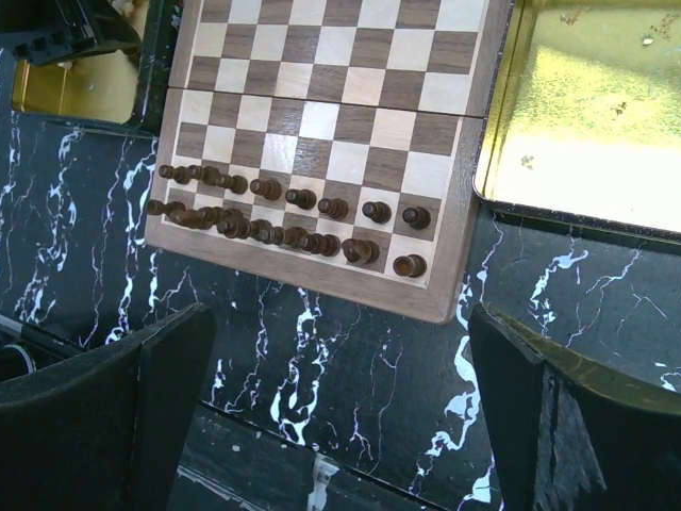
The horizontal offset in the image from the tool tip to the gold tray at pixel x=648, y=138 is 19.1 cm right.
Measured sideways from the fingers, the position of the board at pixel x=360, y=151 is 0.9 cm right.
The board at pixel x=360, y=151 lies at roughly 34.3 cm from the camera.
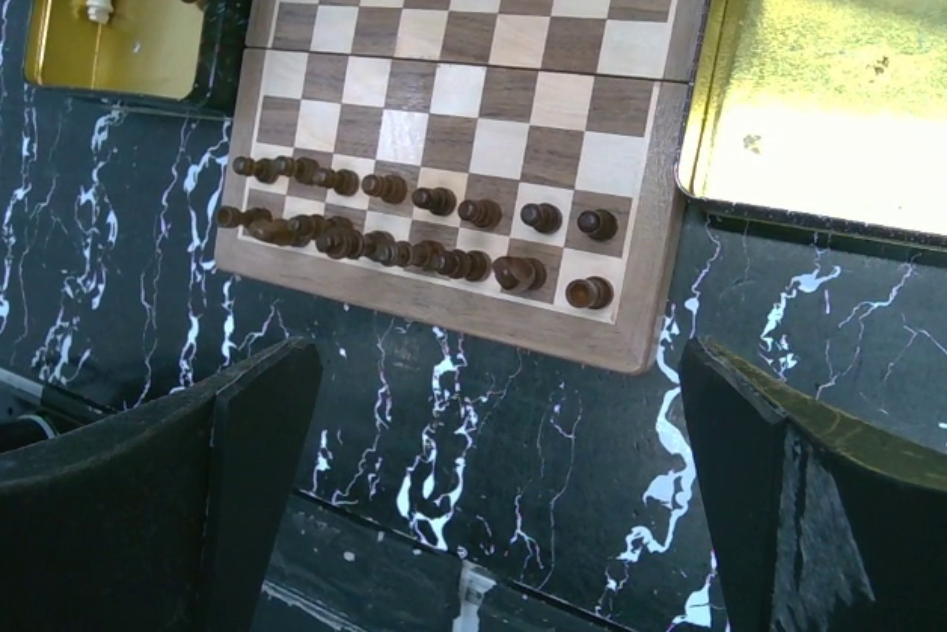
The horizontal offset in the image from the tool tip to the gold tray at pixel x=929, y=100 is 19.0 cm right.
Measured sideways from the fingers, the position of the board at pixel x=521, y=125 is 0.6 cm right.
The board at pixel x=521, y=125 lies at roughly 34.4 cm from the camera.
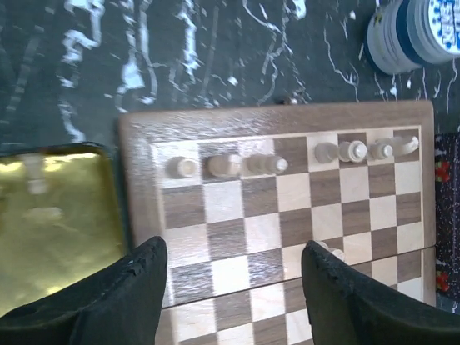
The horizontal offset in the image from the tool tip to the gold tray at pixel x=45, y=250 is 13.5 cm left.
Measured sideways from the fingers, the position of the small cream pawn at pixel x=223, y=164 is 0.8 cm left.
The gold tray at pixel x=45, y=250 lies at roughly 25.5 cm from the camera.
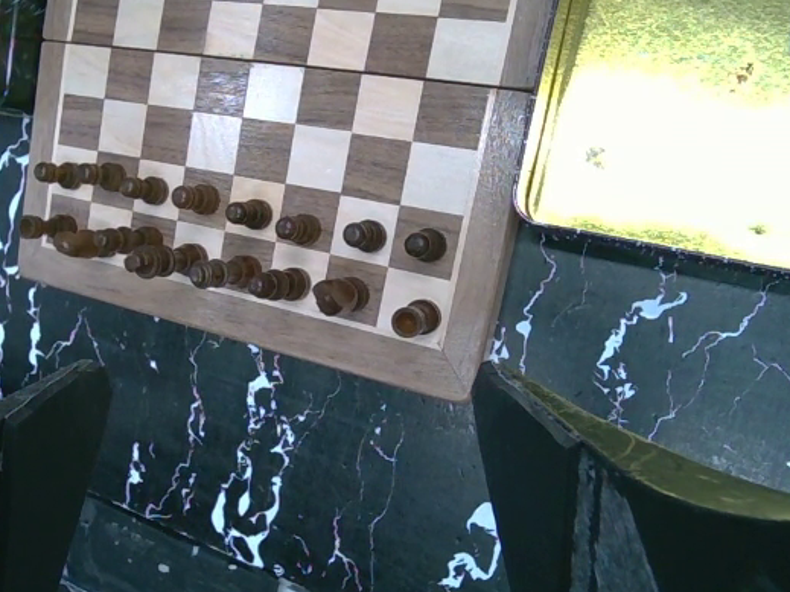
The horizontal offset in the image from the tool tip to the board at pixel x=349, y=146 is 2.4 cm right.
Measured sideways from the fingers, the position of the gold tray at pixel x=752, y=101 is 19.0 cm right.
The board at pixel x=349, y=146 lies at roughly 32.0 cm from the camera.
